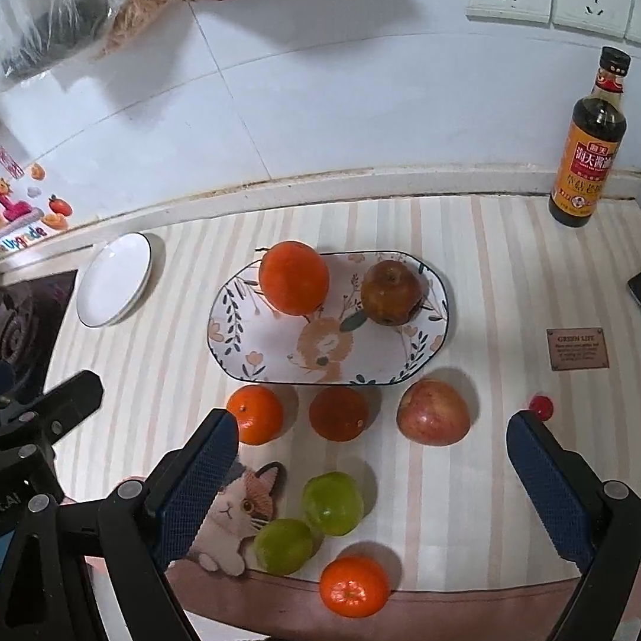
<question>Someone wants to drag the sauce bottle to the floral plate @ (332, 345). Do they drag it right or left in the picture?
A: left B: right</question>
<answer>A</answer>
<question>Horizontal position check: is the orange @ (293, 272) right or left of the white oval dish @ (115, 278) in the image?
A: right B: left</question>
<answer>A</answer>
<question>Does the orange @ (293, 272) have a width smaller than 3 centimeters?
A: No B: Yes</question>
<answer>A</answer>
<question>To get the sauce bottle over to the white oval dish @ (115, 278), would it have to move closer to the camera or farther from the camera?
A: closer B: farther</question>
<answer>B</answer>
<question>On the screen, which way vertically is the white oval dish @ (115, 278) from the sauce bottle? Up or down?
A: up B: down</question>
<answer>B</answer>
